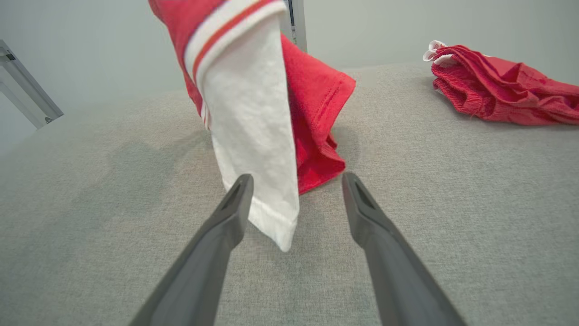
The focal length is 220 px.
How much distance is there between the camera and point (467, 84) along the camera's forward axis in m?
0.27

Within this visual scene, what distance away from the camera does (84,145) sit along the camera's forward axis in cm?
35.3

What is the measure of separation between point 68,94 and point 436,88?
1.22m

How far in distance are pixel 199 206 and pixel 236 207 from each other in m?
0.16

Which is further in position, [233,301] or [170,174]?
[170,174]

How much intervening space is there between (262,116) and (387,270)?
0.10 metres

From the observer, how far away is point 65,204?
25.9cm

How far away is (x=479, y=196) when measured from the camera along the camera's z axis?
0.19 m

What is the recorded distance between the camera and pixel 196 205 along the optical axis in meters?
0.23

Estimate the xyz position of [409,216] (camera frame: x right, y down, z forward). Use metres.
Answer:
(0.102, 0.046, 0.189)

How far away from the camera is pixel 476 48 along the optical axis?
0.67 metres

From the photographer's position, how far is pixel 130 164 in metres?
0.29

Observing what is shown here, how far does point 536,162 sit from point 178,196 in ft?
1.20

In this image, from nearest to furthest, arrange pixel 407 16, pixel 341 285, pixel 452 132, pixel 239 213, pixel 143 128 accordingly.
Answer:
1. pixel 239 213
2. pixel 341 285
3. pixel 452 132
4. pixel 143 128
5. pixel 407 16

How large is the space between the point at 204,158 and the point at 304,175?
0.13m

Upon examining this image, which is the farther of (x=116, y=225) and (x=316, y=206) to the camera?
(x=116, y=225)

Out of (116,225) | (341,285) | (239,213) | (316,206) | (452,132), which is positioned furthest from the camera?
(452,132)

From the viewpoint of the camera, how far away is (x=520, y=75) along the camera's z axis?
21.2cm

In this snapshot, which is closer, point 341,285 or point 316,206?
point 341,285

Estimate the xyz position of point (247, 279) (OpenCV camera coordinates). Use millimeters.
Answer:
(-33, 93, 176)

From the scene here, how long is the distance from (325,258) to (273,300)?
0.161 feet

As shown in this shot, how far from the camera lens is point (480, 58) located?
9.80 inches

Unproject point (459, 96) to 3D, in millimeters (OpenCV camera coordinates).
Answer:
(211, -82, 271)
